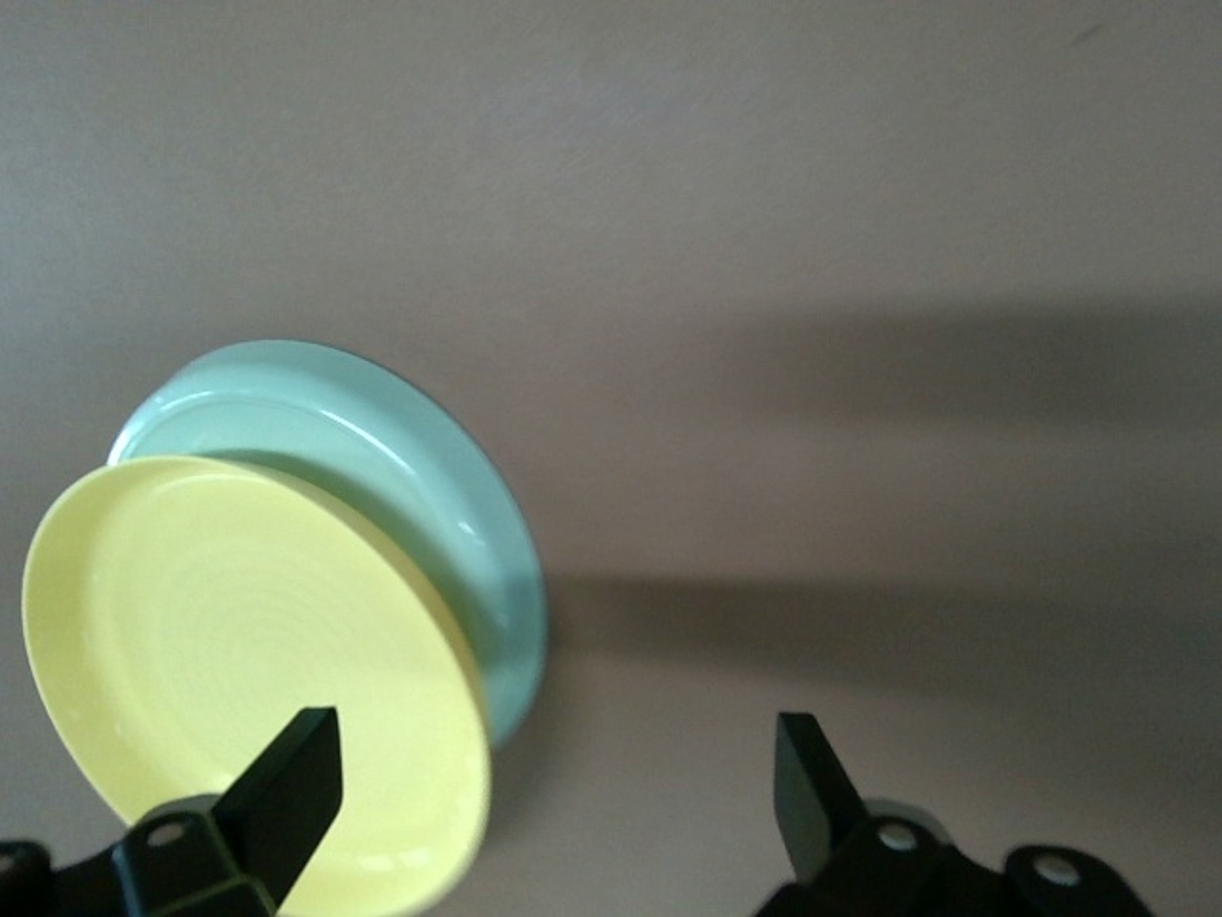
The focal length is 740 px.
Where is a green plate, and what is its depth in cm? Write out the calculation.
Pixel: (449, 505)
Opposite edges: (184, 368), (546, 633)
Apparent span = √((546 - 184)² + (633 - 368)²) = 449 px
Actual span ≈ 15.0 cm
Depth = focal length × actual span / apparent span = 740 × 15.0 / 449 = 24.7 cm
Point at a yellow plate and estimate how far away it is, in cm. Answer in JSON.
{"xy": [231, 669], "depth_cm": 27.5}
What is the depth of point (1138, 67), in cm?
16.6
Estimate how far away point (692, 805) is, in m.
0.254
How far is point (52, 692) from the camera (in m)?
0.284
